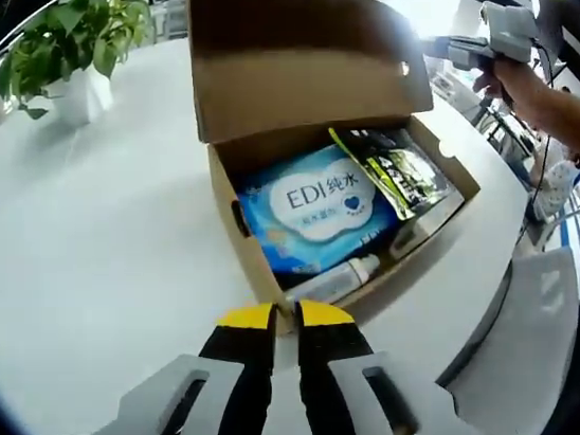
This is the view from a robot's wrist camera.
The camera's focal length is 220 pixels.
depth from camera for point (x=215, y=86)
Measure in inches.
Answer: 6.1 in
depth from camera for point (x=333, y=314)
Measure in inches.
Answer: 3.7 in
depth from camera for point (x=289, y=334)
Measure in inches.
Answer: 7.3 in
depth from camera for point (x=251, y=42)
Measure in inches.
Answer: 6.2 in
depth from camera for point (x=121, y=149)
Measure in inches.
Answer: 10.4 in
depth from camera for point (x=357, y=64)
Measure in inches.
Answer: 8.0 in
